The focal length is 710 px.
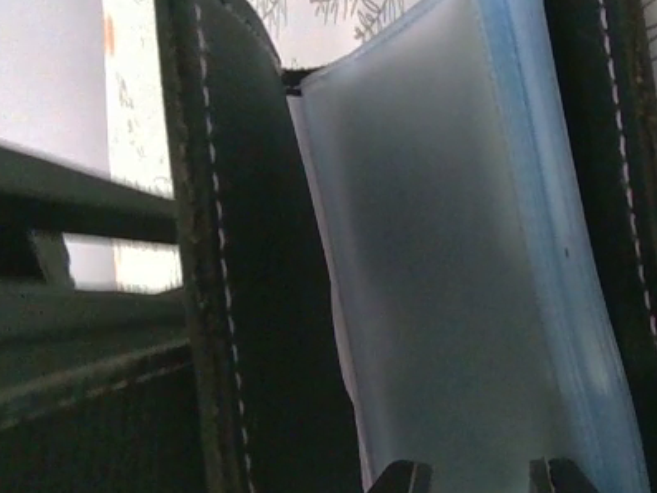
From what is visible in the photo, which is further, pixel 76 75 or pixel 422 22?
pixel 76 75

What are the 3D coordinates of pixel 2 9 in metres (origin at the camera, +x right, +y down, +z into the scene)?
(-0.220, -0.165, 0.546)

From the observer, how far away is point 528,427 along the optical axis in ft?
0.305

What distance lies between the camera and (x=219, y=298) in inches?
3.12

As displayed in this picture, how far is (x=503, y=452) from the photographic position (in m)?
0.099

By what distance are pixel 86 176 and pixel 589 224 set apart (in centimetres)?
13.0

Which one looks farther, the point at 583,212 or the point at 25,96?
the point at 25,96

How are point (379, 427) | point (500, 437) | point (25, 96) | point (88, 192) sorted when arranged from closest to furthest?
point (500, 437), point (379, 427), point (88, 192), point (25, 96)

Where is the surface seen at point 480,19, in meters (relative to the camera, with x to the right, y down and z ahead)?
(0.019, -0.029, 0.088)

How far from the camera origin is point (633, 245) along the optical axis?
7.7 cm

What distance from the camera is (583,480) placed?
7.9 cm

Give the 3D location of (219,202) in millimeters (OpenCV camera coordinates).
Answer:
(-11, -5, 80)

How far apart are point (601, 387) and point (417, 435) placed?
0.147 feet

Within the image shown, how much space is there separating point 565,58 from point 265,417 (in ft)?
0.184

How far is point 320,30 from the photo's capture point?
173mm

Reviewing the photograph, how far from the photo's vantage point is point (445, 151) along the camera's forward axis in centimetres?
9.9

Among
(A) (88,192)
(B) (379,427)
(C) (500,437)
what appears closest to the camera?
(C) (500,437)

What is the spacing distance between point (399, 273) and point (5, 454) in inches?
2.25

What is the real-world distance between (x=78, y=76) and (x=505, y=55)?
1.809ft

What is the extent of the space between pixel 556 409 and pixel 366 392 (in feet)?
0.158

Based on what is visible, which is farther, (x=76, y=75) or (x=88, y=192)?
(x=76, y=75)

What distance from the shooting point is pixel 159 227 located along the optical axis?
0.580ft

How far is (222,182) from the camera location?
0.082 m
